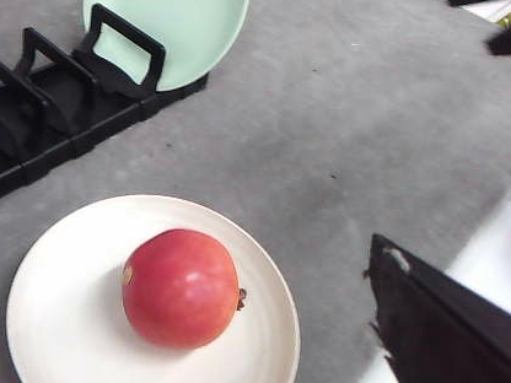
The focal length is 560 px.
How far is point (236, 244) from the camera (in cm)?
45.5
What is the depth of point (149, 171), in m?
0.528
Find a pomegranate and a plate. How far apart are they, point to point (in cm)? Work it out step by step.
Pomegranate: at (182, 295), depth ≈ 35.2 cm
Plate: at (81, 360), depth ≈ 37.8 cm
Difference across the image ≈ 8.5 cm
Depth difference = 37.8 - 35.2 = 2.6 cm
Distance = √(difference across the image² + depth difference²) = √(8.5² + 2.6²) = 8.9 cm
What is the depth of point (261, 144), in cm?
58.3
